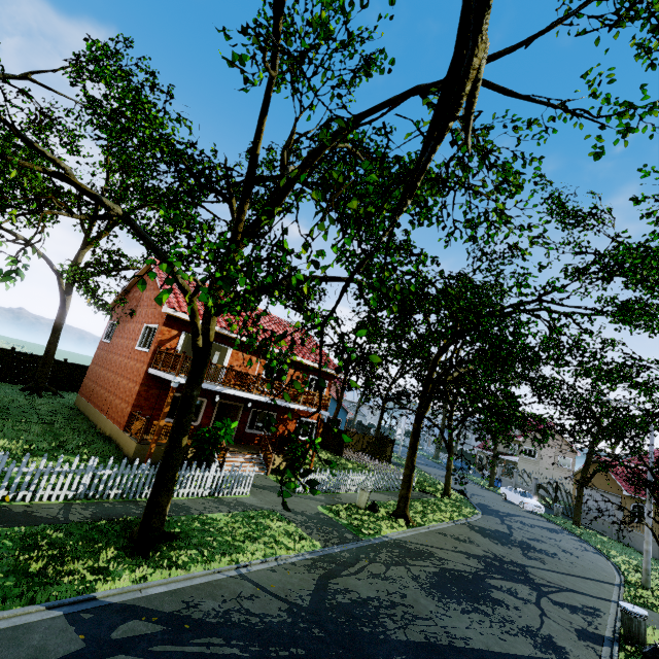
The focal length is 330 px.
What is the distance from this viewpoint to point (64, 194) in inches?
859

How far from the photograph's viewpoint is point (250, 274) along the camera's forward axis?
107 inches

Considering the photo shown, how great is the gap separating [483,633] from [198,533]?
7.95 metres

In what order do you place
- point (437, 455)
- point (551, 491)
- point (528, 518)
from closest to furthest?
point (528, 518), point (551, 491), point (437, 455)

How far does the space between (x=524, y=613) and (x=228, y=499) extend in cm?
1032

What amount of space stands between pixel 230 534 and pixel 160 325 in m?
10.5

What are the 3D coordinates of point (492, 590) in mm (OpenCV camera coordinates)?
(5441, 8702, 10984)

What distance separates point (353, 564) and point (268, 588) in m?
3.42

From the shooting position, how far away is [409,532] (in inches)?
579

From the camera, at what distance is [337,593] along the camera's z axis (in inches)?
331

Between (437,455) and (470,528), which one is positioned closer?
(470,528)

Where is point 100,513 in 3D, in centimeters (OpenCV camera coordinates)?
(-629, 505, 905)

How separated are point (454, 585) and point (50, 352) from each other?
1010 inches

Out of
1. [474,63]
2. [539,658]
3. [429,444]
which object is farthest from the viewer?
[429,444]

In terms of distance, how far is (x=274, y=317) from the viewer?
2609 cm

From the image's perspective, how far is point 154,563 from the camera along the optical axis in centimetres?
757

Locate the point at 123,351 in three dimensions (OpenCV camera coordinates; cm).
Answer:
(-1167, 125, 1862)

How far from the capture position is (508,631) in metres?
8.74

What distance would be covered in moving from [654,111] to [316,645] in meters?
12.0

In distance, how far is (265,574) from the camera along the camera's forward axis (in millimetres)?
8477

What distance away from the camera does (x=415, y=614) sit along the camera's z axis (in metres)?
8.41

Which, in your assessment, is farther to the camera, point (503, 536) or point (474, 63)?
point (503, 536)

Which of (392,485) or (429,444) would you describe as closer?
(392,485)
